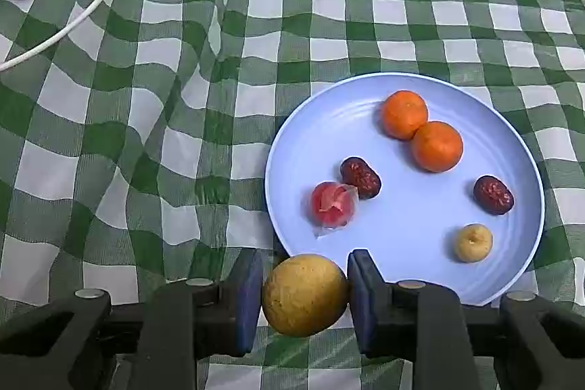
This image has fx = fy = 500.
Q1. A cursor meant for the red fruit located at [331, 198] was placed on the small yellow fruit located at [474, 237] by mistake. Which direction, as seen in this photo, corrects it: right or left?
A1. left

Q2. To push the small yellow fruit located at [474, 237] out of the shot without it ever being centred, should the camera turn right or left?
A2. left

Q3. In the OpenGL convention, where the camera looks down the negative z axis, which object has a z value nearer to zero, the red fruit located at [331, 198] or the yellow-green fruit located at [305, 293]?
A3. the yellow-green fruit

Q4. As a diptych made by cutting this image in two, which panel omits the part of the light blue plate located at [406, 229], left or right?
A4. left

Q5. Which direction of camera yaw, right or left, would take the light blue plate located at [406, 229] farther from the middle of the image?
A5. left

Q6. A laser rangefinder at the camera fires one pulse that strikes both the yellow-green fruit located at [305, 293] and the red fruit located at [331, 198]. Does the reflection off the yellow-green fruit located at [305, 293] come back later?
A6. no

